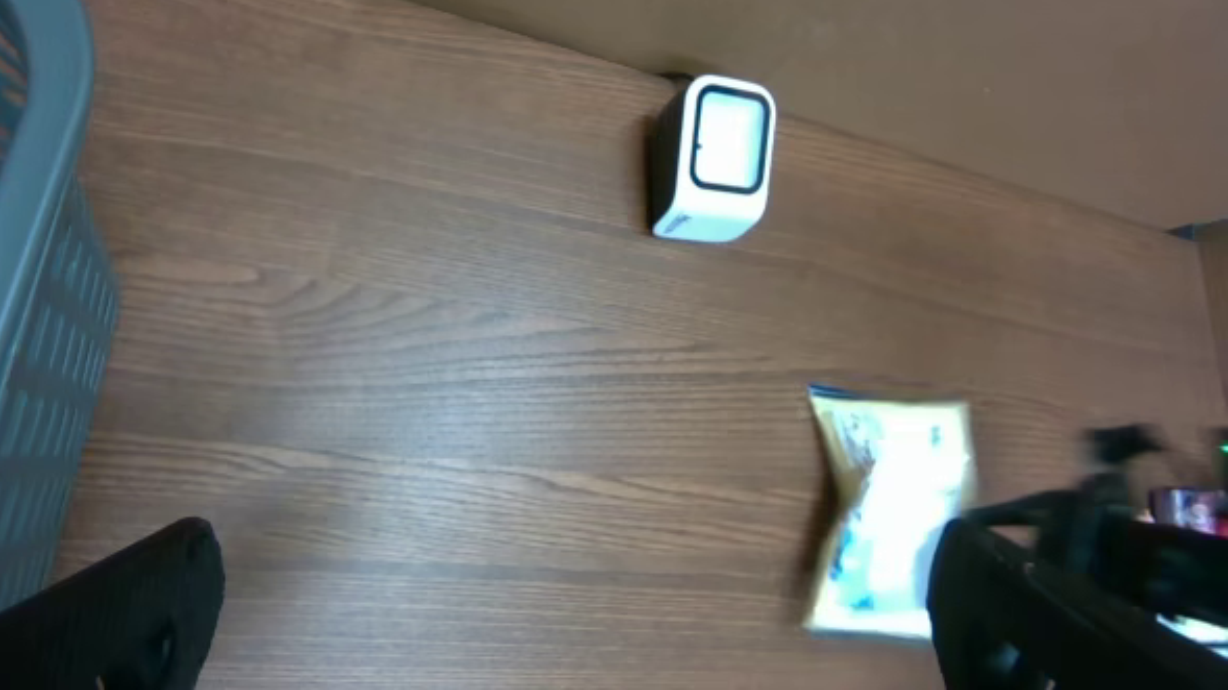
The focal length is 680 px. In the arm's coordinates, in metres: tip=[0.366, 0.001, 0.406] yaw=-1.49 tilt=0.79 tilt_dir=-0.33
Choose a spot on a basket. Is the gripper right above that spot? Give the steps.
Basket: at (3, 265)
Where the gripper would land: (336, 501)
Gap right in the image ≈ -0.119 m
Gap up in the image ≈ 0.070 m
Image right, in the arm's axes = (cos(yaw), sin(yaw)) = (cos(-1.49), sin(-1.49)) = (0.081, -0.997)
Image up, in the arm's axes = (-sin(yaw), cos(yaw)) = (0.997, 0.081)
Move = gap right * image right + gap up * image up = -0.119 * (0.081, -0.997) + 0.070 * (0.997, 0.081) = (0.060, 0.124) m
New position = tip + move = (0.366, 0.001) + (0.060, 0.124) = (0.426, 0.125) m
Distance to move = sqrt(0.060^2 + 0.124^2) = 0.138 m
Lined up (within 0.02 m)? 0.138 >= 0.02, so no
